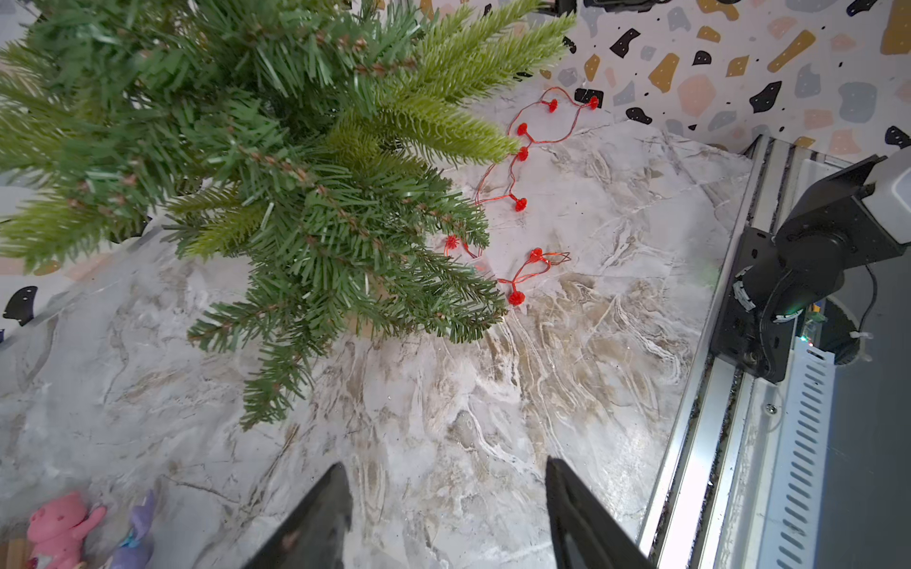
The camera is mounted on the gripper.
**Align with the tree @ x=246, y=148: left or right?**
Left, as far as I can tell.

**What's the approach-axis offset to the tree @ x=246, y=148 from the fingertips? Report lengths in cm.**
I'd say 8.5 centimetres.

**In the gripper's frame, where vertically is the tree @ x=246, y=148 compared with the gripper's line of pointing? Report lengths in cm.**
Just 7.9 centimetres up.

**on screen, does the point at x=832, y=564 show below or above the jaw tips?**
The point at x=832, y=564 appears below the jaw tips in the image.

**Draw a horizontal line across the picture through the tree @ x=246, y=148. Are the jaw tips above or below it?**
The jaw tips appear below the tree @ x=246, y=148 in the picture.

